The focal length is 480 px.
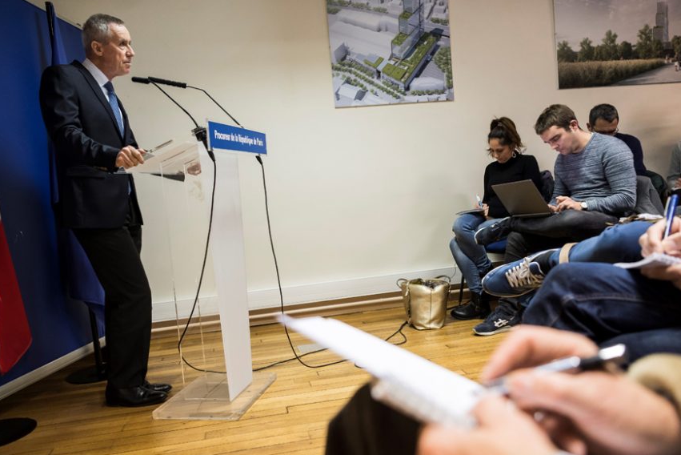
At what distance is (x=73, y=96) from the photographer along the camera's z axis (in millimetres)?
1956

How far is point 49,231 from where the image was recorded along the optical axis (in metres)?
2.45

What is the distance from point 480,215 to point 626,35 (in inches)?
73.7

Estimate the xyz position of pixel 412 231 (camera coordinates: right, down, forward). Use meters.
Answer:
(0.55, 0.03, 3.68)

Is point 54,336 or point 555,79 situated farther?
point 555,79

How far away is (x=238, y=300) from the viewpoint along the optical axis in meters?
1.99

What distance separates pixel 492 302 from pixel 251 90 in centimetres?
231

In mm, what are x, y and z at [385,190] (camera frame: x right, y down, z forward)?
(336, -282, 3635)

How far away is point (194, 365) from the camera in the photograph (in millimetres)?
2005

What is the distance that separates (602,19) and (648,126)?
914 mm

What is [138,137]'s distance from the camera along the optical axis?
3288 mm

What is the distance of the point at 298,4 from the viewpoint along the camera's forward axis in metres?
3.42

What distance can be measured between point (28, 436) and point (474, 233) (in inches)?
106

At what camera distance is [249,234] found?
11.4ft

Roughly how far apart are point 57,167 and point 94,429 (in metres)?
1.27

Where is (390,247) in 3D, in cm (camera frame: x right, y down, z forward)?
(38, 16, 366)

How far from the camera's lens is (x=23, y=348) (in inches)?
82.2

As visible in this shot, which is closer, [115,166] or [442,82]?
[115,166]

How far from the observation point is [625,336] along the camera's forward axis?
939mm

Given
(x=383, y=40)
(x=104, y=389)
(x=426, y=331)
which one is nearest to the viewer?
(x=104, y=389)

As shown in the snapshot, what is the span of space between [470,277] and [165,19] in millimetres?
2740

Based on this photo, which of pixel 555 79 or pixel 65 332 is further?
pixel 555 79

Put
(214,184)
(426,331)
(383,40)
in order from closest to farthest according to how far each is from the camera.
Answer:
1. (214,184)
2. (426,331)
3. (383,40)
